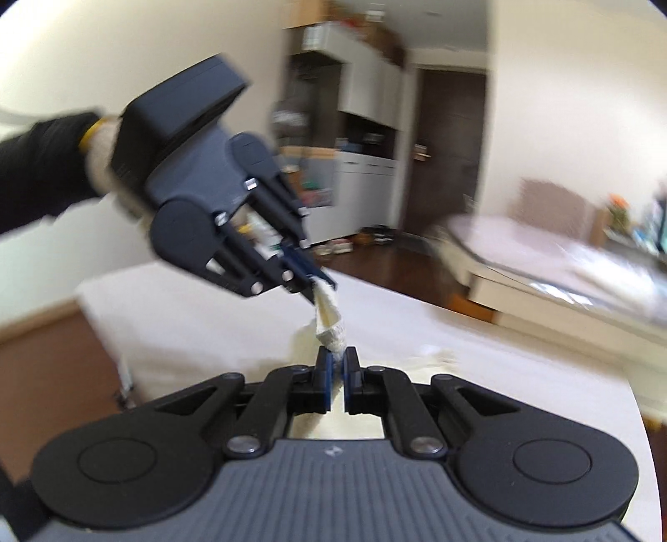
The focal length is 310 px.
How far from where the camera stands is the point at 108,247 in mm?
1462

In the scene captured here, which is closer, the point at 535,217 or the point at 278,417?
the point at 278,417

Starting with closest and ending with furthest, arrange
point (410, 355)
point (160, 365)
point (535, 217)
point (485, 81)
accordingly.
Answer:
1. point (160, 365)
2. point (410, 355)
3. point (535, 217)
4. point (485, 81)

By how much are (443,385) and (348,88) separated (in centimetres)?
274.9

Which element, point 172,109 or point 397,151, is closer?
point 172,109

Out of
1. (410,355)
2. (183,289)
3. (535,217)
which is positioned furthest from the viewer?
(535,217)

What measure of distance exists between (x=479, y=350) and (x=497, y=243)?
29.0 cm

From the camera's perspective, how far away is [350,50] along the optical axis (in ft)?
6.839

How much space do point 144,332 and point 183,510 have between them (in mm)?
355

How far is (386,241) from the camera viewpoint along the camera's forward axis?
10.609 ft

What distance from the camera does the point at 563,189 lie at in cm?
126.5

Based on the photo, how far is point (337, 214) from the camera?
271.3 cm

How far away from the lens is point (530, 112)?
1.337 metres

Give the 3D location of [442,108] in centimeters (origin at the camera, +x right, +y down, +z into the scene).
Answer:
(126.1, -201.0, 300.1)

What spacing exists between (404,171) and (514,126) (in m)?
2.005

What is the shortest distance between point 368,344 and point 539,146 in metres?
1.746

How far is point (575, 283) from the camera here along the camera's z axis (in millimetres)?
382

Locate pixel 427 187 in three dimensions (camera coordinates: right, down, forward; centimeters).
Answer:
(110.4, -111.5, 338.7)

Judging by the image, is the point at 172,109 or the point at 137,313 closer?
the point at 172,109

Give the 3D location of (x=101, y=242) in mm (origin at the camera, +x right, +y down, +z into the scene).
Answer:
(-1345, -236, 1418)

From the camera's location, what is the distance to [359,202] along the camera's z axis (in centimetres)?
294.8

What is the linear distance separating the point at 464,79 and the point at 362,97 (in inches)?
54.76

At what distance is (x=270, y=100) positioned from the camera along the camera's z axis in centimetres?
209.6
